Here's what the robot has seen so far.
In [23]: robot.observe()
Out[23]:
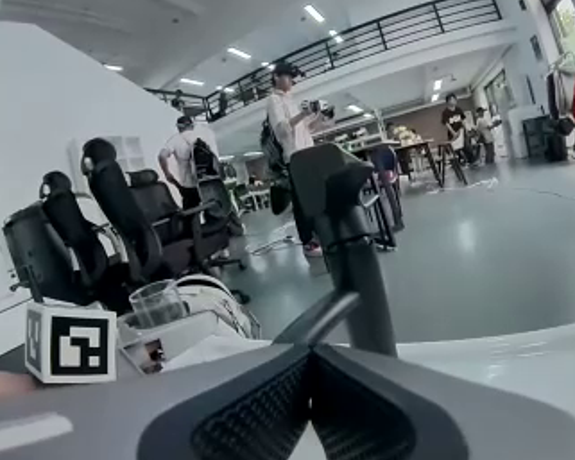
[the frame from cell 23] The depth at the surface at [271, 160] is 7.7 feet.
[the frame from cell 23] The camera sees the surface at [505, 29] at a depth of 10.8 feet.
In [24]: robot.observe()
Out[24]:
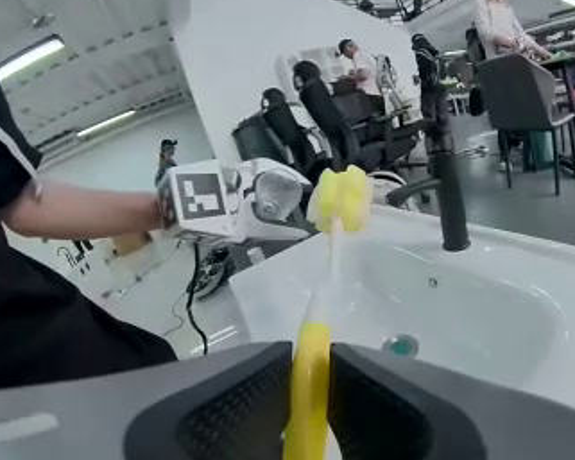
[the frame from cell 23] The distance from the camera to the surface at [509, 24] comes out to 10.5 feet.
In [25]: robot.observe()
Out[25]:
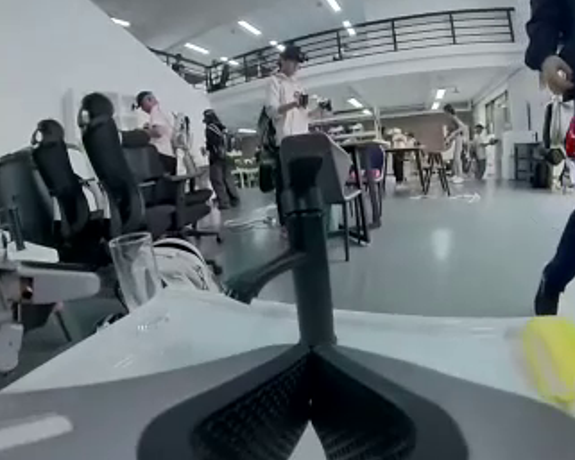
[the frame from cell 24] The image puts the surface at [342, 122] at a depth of 5.1 feet.
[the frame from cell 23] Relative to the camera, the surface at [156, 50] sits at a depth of 22.2 feet.
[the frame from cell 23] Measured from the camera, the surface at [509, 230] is 5.0 feet away.
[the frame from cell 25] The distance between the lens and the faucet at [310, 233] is 0.9 feet.
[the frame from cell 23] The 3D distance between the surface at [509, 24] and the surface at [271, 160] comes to 17.5 feet.
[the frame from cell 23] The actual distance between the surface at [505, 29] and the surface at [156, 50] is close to 29.2 feet.
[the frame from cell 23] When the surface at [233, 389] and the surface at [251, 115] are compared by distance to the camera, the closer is the surface at [233, 389].
